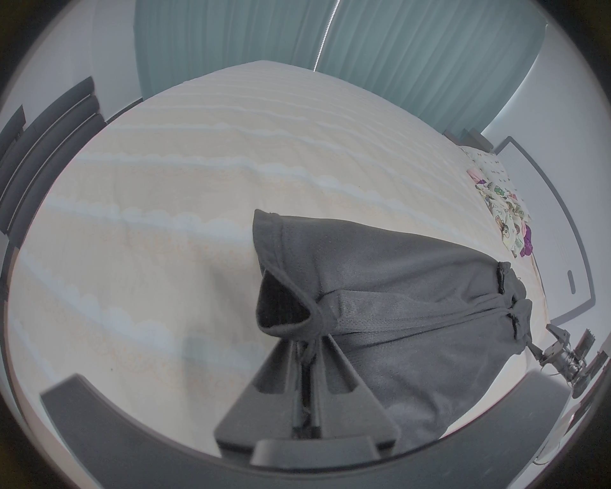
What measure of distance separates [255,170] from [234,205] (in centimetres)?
4.6

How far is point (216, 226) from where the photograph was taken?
109 millimetres

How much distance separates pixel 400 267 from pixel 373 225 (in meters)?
0.05

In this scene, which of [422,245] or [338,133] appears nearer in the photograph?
[422,245]

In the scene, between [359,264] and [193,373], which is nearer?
[193,373]

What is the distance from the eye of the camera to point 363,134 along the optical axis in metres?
0.26

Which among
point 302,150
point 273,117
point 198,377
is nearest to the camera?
point 198,377

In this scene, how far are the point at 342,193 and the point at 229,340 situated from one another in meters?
0.15

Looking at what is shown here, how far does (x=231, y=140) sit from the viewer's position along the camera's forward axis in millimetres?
157

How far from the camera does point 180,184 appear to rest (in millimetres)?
116

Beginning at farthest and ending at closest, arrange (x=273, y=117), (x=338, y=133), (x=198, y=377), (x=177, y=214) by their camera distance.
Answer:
(x=338, y=133)
(x=273, y=117)
(x=177, y=214)
(x=198, y=377)

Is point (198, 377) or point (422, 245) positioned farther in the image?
point (422, 245)

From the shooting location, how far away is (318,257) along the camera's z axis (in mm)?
115

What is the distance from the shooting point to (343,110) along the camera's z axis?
0.31 metres

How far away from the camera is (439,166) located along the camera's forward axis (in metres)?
0.34

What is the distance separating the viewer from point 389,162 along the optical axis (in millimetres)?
231

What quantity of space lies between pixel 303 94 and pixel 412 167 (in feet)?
0.97

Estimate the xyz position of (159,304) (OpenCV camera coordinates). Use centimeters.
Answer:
(-8.7, 3.5, 7.5)

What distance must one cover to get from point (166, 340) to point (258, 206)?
0.11 meters

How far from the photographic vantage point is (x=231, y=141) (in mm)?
156

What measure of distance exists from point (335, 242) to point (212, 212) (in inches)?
3.72

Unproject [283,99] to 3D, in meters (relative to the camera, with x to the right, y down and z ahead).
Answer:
(-0.043, -0.286, 0.259)

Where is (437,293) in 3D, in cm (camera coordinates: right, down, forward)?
(13.4, 4.9, 13.6)
